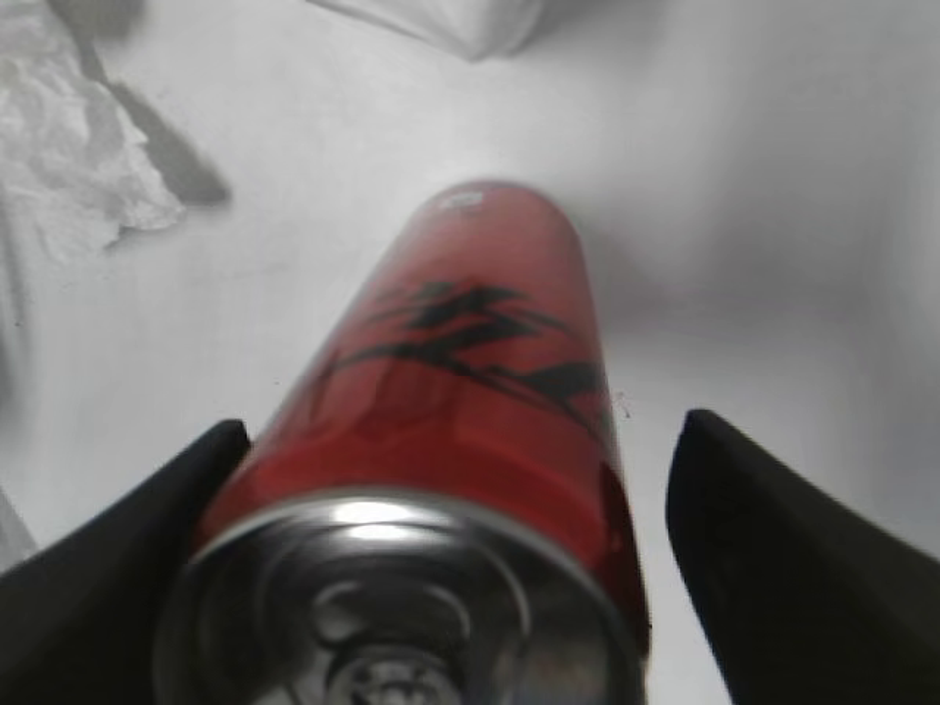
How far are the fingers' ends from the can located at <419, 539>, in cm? Looks like 4.2 centimeters.
